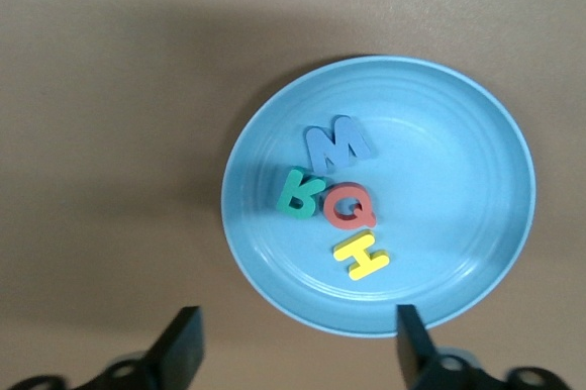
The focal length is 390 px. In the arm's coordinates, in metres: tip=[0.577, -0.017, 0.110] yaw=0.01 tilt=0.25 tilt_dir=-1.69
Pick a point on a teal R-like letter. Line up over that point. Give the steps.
Teal R-like letter: pixel (297, 202)
Where the gripper would land: (312, 206)
Error right in the image ≈ -0.010 m
Error up in the image ≈ 0.001 m
Image right, in the arm's axes = (cos(yaw), sin(yaw)) = (cos(0.01), sin(0.01)) = (1.000, 0.010)
Image up, in the arm's axes = (-sin(yaw), cos(yaw)) = (-0.010, 1.000)
Move = error right × image right + error up × image up = -0.010 × (1.000, 0.010) + 0.001 × (-0.010, 1.000) = (-0.010, 0.001) m
Goal = tip + move = (0.577, -0.017) + (-0.010, 0.001) = (0.567, -0.016) m
Length of the move = √((-0.010)² + 0.001²) = 0.010 m
Lined up to begin with (within 0.02 m)? 0.010 < 0.02, so yes
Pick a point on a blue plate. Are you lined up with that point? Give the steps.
Blue plate: pixel (448, 174)
Where the gripper would land: (312, 206)
Error right in the image ≈ 0.090 m
Error up in the image ≈ 0.021 m
Image right, in the arm's axes = (cos(yaw), sin(yaw)) = (cos(0.01), sin(0.01)) = (1.000, 0.010)
Image up, in the arm's axes = (-sin(yaw), cos(yaw)) = (-0.010, 1.000)
Move = error right × image right + error up × image up = 0.090 × (1.000, 0.010) + 0.021 × (-0.010, 1.000) = (0.090, 0.022) m
Goal = tip + move = (0.577, -0.017) + (0.090, 0.022) = (0.667, 0.005) m
Length of the move = √(0.090² + 0.022²) = 0.093 m
Lined up (within 0.02 m)? 0.093 ≥ 0.02, so no
